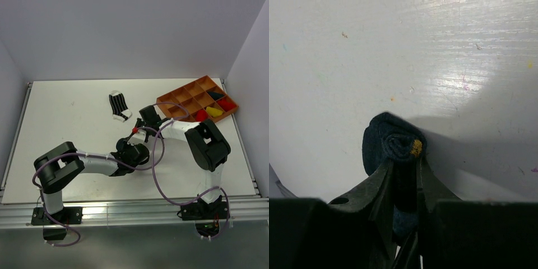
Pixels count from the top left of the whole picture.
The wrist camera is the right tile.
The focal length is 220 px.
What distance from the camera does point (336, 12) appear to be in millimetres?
149

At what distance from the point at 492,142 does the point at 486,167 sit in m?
0.019

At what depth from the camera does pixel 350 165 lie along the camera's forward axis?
0.256 m

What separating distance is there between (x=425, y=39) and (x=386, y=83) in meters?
0.044

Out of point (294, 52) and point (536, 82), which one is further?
point (294, 52)

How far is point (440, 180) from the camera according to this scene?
16.1cm

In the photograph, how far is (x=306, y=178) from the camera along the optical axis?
1.392ft

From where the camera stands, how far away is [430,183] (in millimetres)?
94

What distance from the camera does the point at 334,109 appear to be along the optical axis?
216 millimetres

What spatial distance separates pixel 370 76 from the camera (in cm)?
15.7

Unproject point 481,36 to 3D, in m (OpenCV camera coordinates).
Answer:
(0.034, -0.043, 0.094)

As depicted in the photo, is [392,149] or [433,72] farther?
[392,149]

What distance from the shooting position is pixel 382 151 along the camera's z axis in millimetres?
164

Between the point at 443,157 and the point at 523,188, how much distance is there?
5.2cm

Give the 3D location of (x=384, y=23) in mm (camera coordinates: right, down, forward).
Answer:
(-11, -64, 126)

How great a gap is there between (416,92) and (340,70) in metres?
0.076

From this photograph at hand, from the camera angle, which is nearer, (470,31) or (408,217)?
(470,31)

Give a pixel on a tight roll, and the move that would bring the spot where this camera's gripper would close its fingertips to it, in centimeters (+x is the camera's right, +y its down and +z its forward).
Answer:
[395,144], offset (-0.8, -1.1, -0.3)
